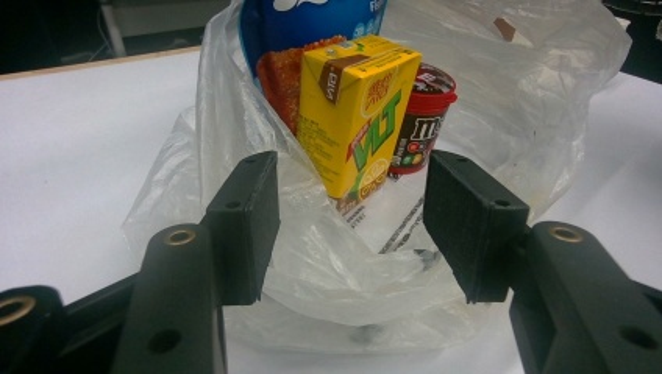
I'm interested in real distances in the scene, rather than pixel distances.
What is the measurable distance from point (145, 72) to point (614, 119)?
56.3cm

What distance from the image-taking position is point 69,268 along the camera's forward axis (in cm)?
18.8

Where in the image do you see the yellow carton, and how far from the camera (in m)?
(355, 109), 0.181 m

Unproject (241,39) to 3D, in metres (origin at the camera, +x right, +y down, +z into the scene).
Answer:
(-0.049, -0.081, 0.184)

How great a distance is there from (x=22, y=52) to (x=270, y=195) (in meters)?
1.752

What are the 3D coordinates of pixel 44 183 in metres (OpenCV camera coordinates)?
(-0.199, -0.003, 0.233)

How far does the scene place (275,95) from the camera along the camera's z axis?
212 millimetres

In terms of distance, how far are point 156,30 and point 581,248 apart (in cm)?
207.2

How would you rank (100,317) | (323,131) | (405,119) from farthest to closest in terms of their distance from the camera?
(405,119), (323,131), (100,317)

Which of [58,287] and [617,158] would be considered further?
[617,158]

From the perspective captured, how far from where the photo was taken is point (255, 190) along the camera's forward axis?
0.086 m

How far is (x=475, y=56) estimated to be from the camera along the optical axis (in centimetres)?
31.1

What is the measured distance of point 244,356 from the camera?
163mm

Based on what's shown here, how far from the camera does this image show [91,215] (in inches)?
8.54

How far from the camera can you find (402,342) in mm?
173

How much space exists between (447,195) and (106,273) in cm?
19.0

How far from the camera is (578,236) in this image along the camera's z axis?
0.221 feet

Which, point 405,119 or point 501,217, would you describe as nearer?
point 501,217
